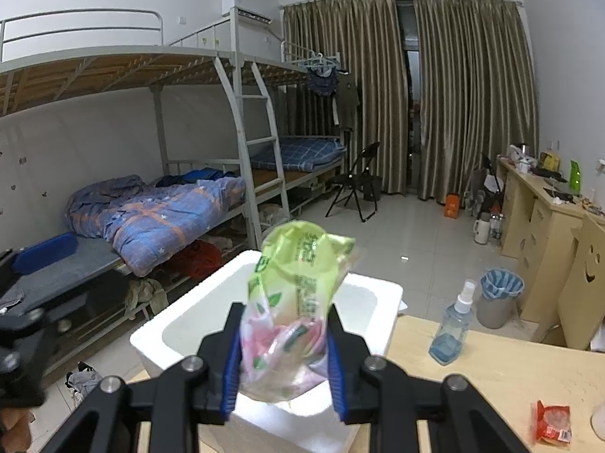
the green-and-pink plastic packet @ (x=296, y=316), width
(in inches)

1.2 in

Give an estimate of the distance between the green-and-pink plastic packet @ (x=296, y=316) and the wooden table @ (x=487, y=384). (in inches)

14.2 in

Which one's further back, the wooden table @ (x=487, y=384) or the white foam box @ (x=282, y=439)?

The wooden table

